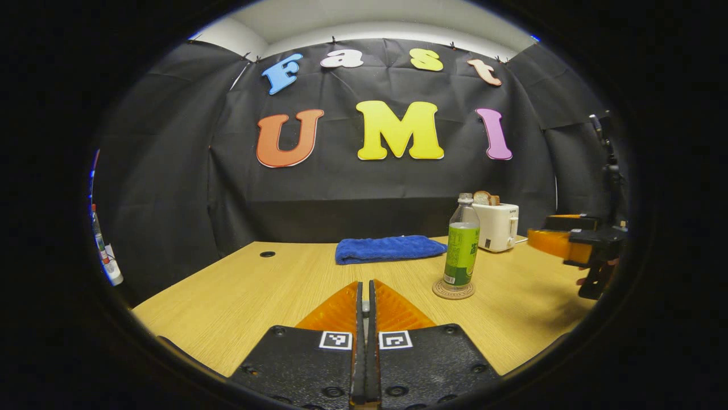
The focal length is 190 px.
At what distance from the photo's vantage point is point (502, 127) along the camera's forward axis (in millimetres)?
590

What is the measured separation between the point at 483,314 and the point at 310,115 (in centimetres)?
90.9

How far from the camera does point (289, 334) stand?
2.45 inches

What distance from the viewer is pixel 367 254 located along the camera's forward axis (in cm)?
48.7

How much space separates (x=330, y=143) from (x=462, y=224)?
23.27 inches

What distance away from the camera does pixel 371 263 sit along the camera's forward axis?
0.476 metres

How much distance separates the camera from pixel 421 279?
364mm

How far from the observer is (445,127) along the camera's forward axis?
0.628 m

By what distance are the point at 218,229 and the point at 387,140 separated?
2.857 ft

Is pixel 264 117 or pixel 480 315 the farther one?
pixel 264 117

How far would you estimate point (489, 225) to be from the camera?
0.439 m

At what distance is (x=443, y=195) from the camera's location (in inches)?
25.46

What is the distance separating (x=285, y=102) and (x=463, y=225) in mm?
900

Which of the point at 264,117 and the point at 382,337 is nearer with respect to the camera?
the point at 382,337

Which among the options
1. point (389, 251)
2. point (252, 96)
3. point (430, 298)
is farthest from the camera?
point (252, 96)

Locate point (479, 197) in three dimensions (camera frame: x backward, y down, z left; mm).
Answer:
(-515, -46, -379)

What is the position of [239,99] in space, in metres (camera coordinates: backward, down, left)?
(-0.602, -0.645, 0.650)

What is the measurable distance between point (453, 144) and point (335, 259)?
0.650 m

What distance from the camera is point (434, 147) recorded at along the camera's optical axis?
0.638 meters

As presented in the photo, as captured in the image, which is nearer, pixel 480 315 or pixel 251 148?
pixel 480 315

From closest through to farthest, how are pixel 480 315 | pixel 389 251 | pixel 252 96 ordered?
1. pixel 480 315
2. pixel 389 251
3. pixel 252 96

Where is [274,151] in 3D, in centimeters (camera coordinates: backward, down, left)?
(-66.3, -27.9, 37.9)

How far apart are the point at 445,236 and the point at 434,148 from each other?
398mm
